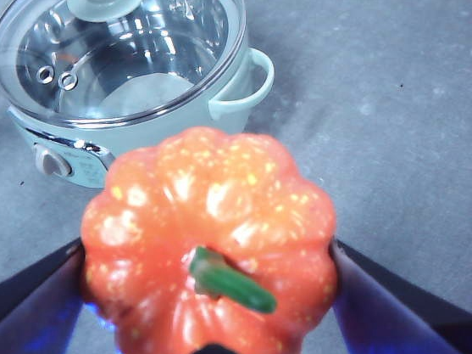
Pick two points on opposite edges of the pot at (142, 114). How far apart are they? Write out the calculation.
Actual span ≈ 22.0 cm
Edges: (10, 104), (245, 11)
Span in the image = sqrt((245 - 10)^2 + (104 - 11)^2) = 253 px
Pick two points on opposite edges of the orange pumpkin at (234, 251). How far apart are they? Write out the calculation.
Actual span ≈ 6.5 cm
Edges: (85, 249), (328, 253)
Span in the image = sqrt((328 - 85)^2 + (253 - 249)^2) = 243 px
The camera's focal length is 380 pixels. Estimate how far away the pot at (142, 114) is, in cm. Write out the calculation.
Distance = focal length * actual span / span in the image = 380 * 22.0 / 253 = 33.0 cm
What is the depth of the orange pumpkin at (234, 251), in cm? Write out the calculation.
Distance = focal length * actual span / span in the image = 380 * 6.5 / 243 = 10.2 cm
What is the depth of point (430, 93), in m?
0.458
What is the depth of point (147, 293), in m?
0.095
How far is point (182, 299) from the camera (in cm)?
9.4
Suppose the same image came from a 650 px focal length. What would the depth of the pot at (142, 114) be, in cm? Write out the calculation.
Distance = focal length * actual span / span in the image = 650 * 22.0 / 253 = 56.5 cm
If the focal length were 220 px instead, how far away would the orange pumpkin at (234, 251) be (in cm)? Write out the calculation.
Distance = focal length * actual span / span in the image = 220 * 6.5 / 243 = 5.9 cm
